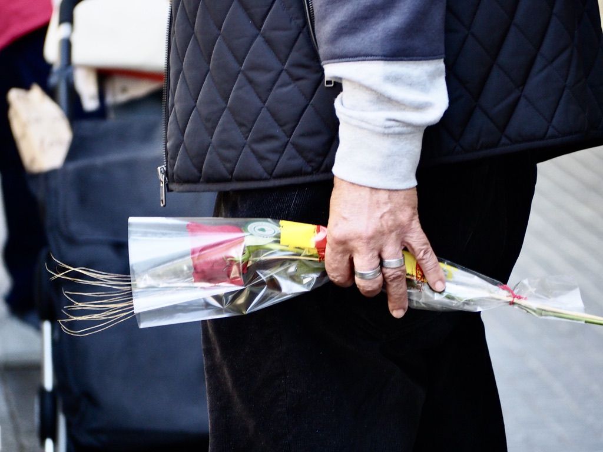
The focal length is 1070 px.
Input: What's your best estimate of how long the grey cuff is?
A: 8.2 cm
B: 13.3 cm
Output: A
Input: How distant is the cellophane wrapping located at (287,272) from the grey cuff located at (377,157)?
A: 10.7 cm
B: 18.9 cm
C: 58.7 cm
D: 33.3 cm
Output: B
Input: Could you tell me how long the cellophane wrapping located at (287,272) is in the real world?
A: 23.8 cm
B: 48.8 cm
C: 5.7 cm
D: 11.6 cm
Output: B
